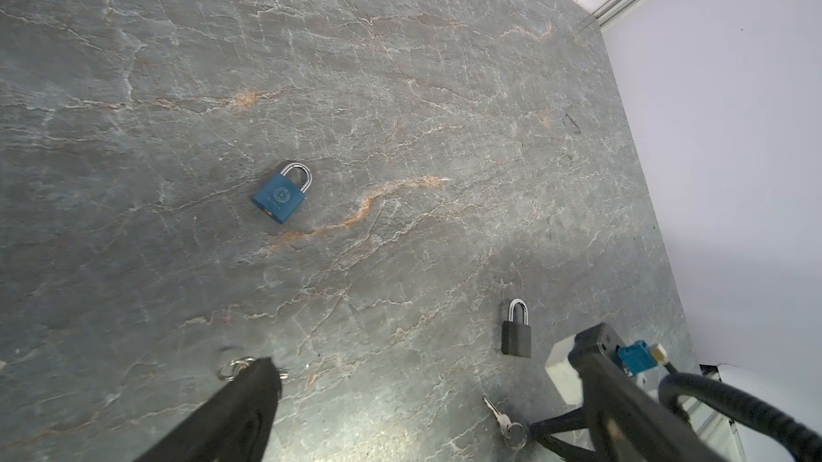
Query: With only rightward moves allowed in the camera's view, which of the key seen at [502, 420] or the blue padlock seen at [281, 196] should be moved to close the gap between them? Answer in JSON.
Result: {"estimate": "the blue padlock"}
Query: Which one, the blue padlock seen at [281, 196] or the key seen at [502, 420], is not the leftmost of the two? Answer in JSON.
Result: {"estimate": "the key"}
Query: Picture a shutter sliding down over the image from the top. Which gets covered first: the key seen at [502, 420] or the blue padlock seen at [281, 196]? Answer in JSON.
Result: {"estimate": "the blue padlock"}
